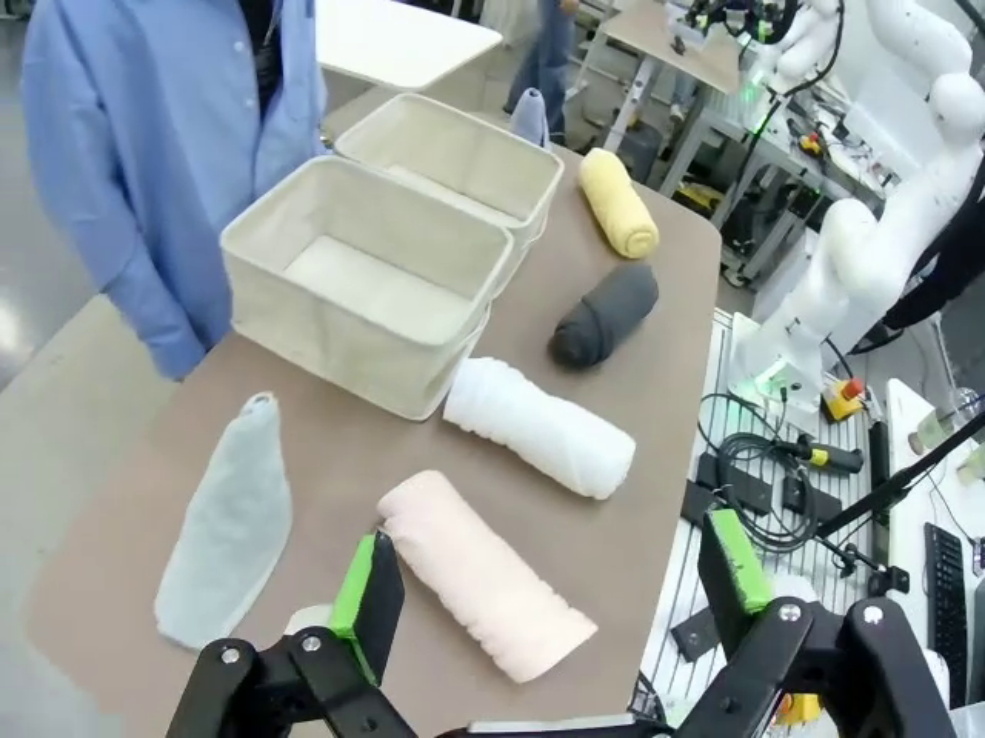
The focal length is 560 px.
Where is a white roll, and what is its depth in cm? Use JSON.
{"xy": [539, 429], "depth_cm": 58.1}
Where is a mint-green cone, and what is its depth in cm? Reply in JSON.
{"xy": [228, 531], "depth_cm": 39.4}
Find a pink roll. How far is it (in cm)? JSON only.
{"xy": [485, 588], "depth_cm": 46.8}
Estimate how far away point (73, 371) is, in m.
1.393
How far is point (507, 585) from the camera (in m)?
0.475
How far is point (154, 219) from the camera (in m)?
0.608
